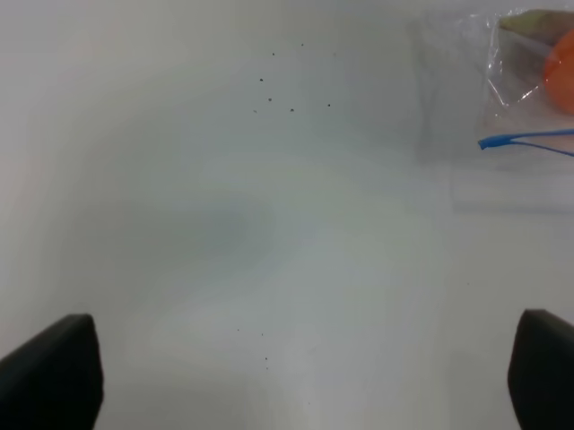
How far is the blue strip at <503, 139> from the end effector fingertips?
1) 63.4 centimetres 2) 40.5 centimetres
2) 40.5 centimetres
